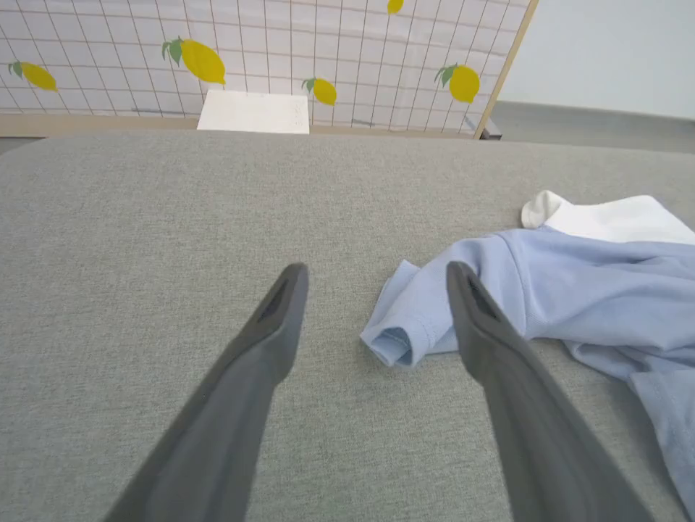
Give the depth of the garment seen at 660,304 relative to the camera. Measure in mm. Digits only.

206

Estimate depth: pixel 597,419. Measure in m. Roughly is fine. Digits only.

0.20

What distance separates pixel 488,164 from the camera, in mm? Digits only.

339

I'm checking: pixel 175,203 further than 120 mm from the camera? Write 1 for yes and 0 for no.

1

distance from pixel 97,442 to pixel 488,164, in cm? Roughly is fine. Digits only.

35

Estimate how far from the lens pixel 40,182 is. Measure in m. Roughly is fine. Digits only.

0.28

